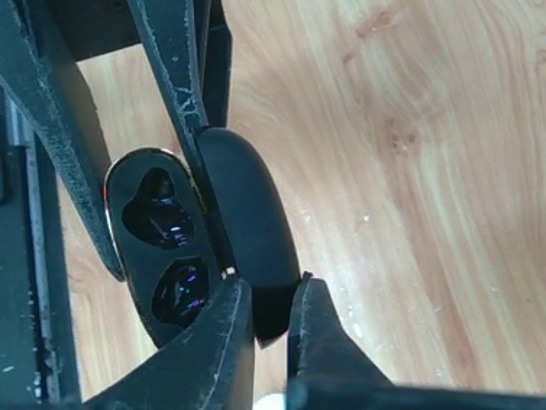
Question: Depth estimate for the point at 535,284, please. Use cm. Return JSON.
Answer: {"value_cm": 34.2}

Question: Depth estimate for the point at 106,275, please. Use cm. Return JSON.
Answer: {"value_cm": 46.9}

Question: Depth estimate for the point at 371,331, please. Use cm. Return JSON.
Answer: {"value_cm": 37.3}

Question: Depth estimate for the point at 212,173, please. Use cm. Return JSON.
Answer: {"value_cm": 14.2}

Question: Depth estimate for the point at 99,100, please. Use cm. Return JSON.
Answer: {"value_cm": 52.1}

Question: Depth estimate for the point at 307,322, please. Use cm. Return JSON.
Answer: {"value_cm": 10.9}

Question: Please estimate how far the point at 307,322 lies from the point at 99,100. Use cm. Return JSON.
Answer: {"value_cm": 45.1}

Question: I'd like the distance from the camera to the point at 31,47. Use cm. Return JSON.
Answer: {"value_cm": 14.4}

